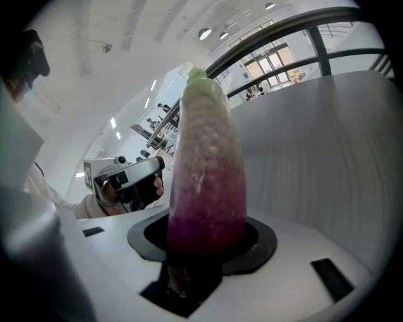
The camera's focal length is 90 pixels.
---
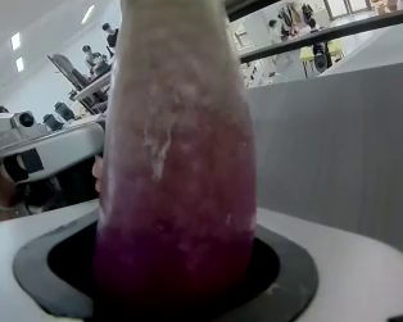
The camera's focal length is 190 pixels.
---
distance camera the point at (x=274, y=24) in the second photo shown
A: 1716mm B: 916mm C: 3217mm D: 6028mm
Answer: D
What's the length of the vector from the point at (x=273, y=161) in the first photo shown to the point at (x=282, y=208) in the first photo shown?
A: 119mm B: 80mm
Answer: A
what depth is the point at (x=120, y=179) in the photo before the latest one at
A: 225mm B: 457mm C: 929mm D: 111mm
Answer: D
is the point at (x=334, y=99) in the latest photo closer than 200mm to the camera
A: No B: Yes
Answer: A
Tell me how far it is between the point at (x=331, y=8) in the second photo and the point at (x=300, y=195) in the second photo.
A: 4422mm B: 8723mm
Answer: B
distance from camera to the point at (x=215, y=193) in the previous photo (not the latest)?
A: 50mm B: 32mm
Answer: A
